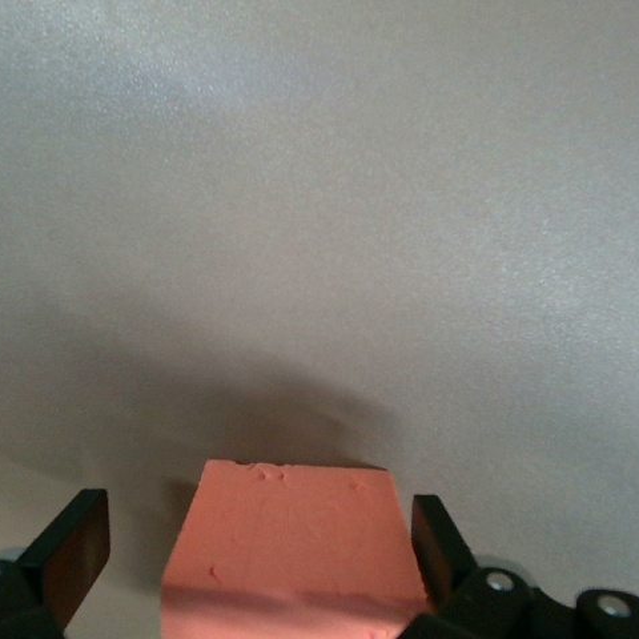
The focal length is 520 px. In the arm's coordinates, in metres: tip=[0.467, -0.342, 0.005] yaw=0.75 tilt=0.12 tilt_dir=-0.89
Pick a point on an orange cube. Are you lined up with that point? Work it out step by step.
Orange cube: at (292, 554)
Where the gripper would land: (260, 520)
Error right in the image ≈ 0.010 m
Error up in the image ≈ 0.011 m (as if seen from straight overhead; perspective puts the point's pixel below the landing spot)
Image right, in the arm's axes = (cos(yaw), sin(yaw)) = (cos(0.75), sin(0.75)) = (0.732, 0.682)
Image up, in the arm's axes = (-sin(yaw), cos(yaw)) = (-0.682, 0.732)
Move = error right × image right + error up × image up = 0.010 × (0.732, 0.682) + 0.011 × (-0.682, 0.732) = (0.000, 0.015) m
New position = tip + move = (0.467, -0.342) + (0.000, 0.015) = (0.467, -0.327) m
Length of the move = √(0.000² + 0.015²) = 0.015 m
Lined up (within 0.02 m)? 0.015 < 0.02, so yes
